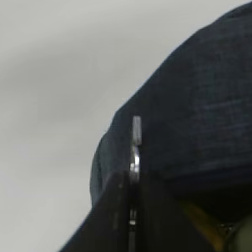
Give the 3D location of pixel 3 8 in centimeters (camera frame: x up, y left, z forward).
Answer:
(13.0, 13.5, 45.5)

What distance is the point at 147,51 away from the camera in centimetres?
41.9

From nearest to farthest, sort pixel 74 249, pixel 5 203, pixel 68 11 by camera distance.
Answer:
pixel 74 249
pixel 5 203
pixel 68 11

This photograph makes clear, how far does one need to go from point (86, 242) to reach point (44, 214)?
0.23 meters

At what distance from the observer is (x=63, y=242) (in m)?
0.29

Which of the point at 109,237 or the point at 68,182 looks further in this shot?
the point at 68,182

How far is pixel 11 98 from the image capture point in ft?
1.23

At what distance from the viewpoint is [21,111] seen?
1.200 ft

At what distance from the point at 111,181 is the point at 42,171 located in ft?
0.75

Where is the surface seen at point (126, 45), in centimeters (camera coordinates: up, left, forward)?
(8.4, 0.0, 42.4)

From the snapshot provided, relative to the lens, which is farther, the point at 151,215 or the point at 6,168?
the point at 6,168

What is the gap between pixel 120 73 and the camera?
1.303 feet

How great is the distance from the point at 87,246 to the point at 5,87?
32.6 centimetres

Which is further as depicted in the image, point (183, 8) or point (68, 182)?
point (183, 8)

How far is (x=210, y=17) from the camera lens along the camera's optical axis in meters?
0.46

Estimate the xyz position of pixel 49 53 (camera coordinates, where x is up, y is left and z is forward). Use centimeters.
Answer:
(7.3, 7.7, 41.3)

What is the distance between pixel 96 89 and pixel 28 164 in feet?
0.32

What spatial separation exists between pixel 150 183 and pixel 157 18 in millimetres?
374

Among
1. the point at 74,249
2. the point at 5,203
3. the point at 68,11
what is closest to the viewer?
the point at 74,249

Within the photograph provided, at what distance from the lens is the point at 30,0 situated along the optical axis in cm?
46.6

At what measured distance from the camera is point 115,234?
85 mm

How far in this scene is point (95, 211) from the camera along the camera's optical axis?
94mm
